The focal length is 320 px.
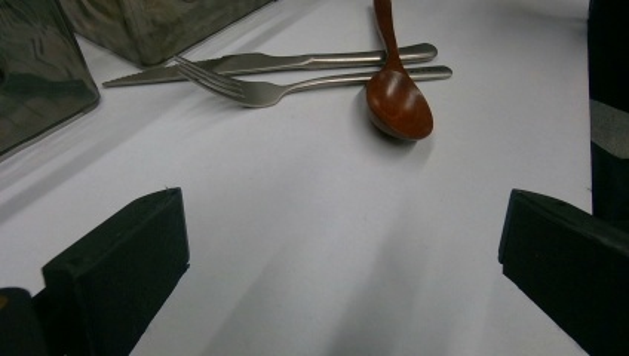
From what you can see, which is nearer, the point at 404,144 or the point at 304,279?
the point at 304,279

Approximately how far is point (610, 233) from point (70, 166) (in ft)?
0.640

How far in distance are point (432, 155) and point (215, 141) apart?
12.2 cm

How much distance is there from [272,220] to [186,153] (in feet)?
0.193

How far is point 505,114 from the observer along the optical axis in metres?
0.220

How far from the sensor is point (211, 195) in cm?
15.2

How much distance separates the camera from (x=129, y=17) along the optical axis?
173 mm

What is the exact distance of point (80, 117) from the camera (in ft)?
0.556

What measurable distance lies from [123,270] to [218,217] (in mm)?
85

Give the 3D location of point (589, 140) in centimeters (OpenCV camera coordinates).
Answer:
(18.5, -2.6, 21.5)

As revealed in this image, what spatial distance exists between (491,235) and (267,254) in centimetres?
11.0

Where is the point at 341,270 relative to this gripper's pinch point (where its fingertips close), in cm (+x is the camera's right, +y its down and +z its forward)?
(0.2, 3.2, 2.5)

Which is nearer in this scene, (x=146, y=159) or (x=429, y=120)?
(x=146, y=159)

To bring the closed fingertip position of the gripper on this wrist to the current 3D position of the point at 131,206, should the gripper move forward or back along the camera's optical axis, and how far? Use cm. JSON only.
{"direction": "back", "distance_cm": 4.0}

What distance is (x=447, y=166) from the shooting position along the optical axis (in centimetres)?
18.3

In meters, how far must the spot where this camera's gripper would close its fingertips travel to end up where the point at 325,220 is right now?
0.040

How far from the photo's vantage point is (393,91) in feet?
0.623

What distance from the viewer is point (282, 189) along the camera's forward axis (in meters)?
0.159

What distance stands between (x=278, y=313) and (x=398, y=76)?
15.1 cm

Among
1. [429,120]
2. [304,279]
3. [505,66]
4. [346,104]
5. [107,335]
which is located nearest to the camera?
[107,335]

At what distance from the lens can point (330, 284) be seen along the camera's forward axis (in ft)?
0.439

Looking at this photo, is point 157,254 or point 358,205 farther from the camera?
point 358,205

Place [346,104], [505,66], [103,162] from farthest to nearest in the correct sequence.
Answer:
[505,66] > [346,104] > [103,162]

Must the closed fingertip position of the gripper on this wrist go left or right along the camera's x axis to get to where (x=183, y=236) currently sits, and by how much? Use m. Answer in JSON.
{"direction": "left", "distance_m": 0.043}

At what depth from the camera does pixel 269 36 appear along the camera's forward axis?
24.0cm

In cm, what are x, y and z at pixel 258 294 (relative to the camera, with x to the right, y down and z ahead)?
(-2.2, 4.6, 12.7)

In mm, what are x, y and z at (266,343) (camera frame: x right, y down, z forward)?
(-18, 60, 117)
